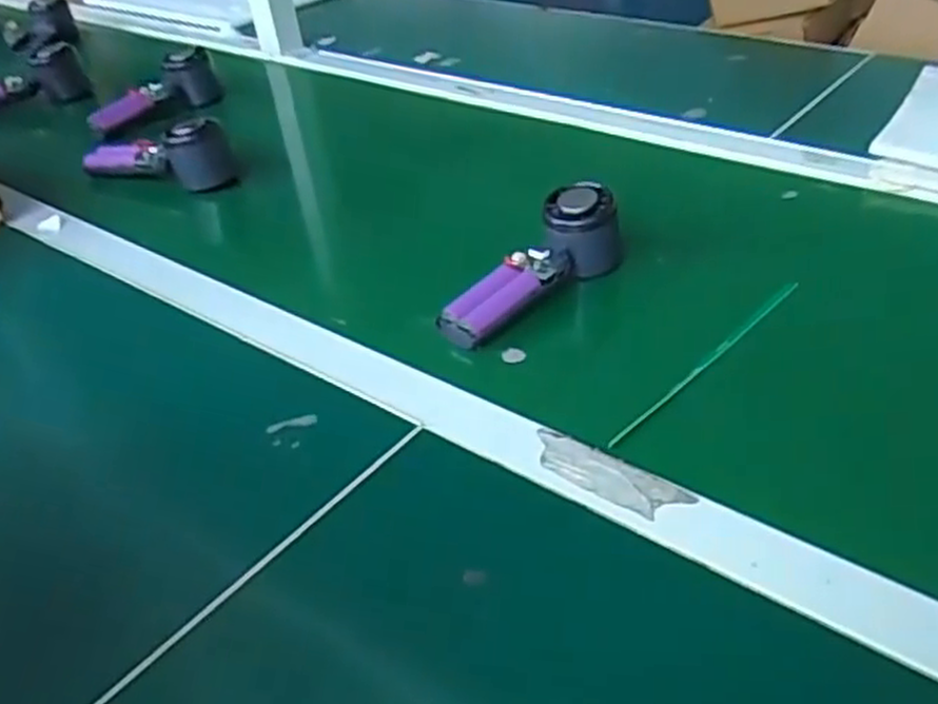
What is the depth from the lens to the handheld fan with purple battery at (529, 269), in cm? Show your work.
Edges: (436, 319), (618, 217)
Real size across the view ≈ 15.0 cm
Size in the image = √((618 - 436)² + (319 - 217)²) = 209 px
Focal length ≈ 840 px
Distance from the camera = focal length × real size / size in the image = 840 × 15.0 / 209 = 60.3 cm
